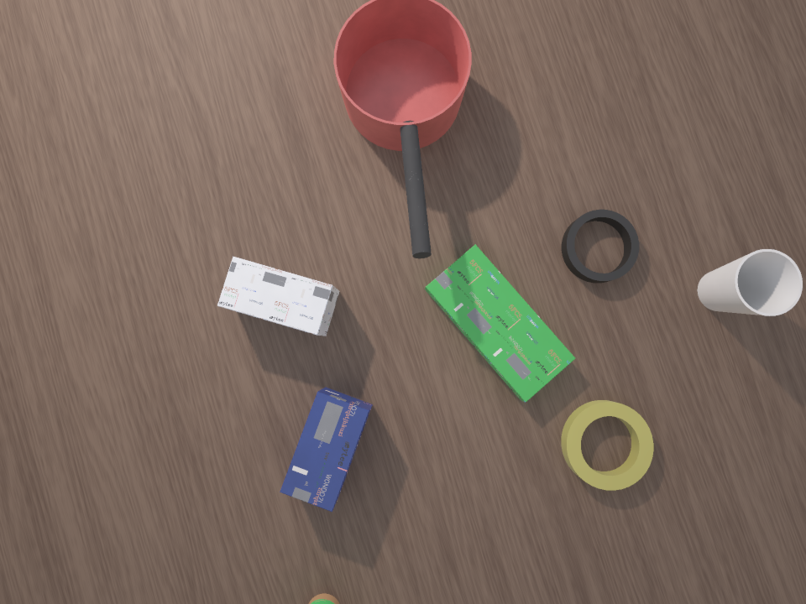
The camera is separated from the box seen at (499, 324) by 70 cm.
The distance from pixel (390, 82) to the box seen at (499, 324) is 37 cm.
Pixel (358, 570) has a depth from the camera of 71 cm.
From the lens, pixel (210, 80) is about 76 cm away.
